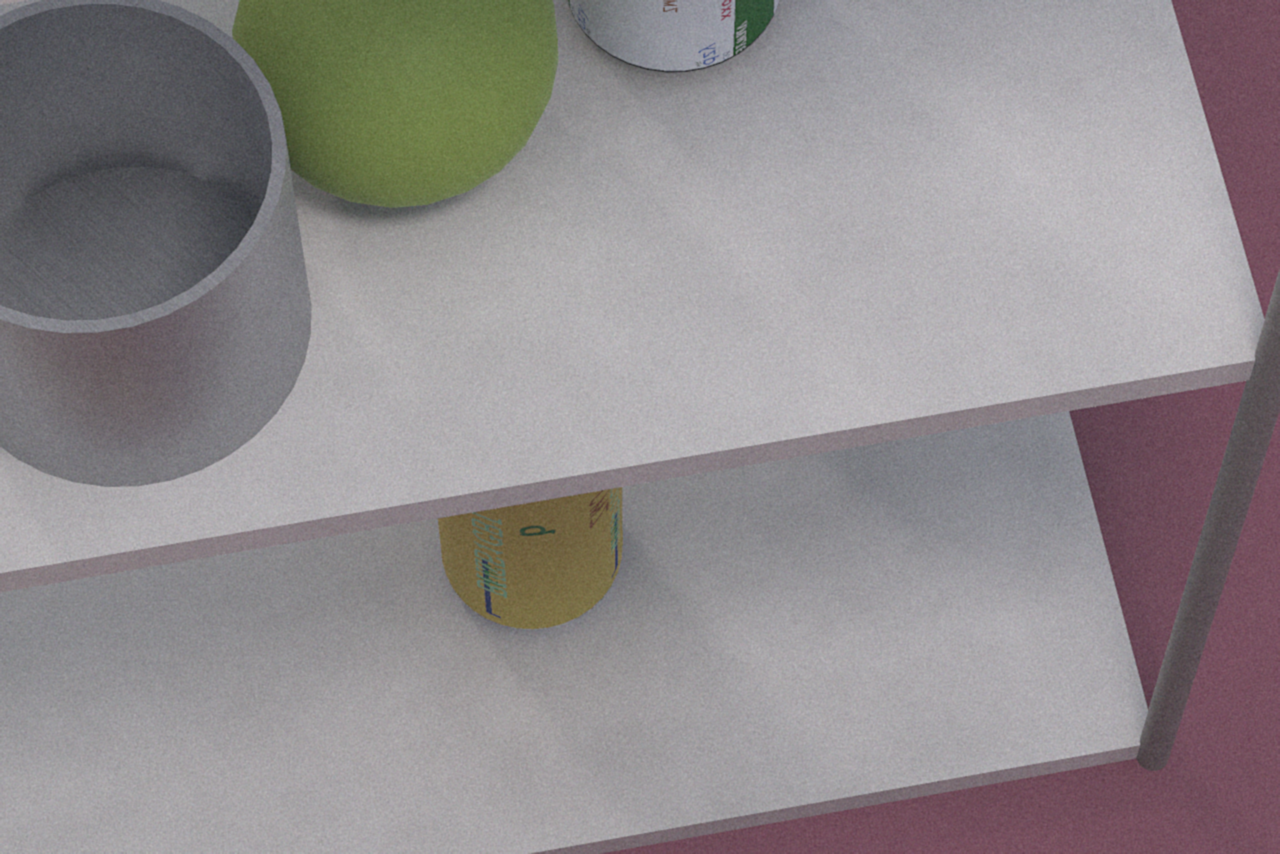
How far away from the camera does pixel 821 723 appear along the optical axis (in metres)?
1.15

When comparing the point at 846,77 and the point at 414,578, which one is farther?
the point at 414,578

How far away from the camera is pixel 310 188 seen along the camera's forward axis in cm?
95.4

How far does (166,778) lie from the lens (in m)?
1.14

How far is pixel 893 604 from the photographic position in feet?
3.83

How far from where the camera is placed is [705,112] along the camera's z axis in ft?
3.16

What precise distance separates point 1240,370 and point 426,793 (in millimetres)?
310

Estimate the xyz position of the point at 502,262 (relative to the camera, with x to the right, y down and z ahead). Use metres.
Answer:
(-0.032, -0.039, 0.945)

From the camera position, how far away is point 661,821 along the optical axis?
3.731 ft

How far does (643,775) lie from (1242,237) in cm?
25.9

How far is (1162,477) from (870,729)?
12.4 cm

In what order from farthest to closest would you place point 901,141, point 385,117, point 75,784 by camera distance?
point 75,784 → point 901,141 → point 385,117

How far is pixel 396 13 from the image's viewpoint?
2.938 ft

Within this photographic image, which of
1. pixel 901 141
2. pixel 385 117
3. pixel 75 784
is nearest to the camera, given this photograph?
pixel 385 117

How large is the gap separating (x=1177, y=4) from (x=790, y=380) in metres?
0.39

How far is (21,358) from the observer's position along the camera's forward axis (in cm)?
86.7

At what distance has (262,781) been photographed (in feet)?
3.75

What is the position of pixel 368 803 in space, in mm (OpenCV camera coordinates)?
(-77, 107, 1140)

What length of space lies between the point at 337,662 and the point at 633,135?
0.26 metres

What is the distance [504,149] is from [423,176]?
0.068ft

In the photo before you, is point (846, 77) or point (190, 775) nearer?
point (846, 77)

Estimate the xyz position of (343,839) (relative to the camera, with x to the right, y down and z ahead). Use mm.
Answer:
(-84, 117, 1135)

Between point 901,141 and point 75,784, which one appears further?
point 75,784
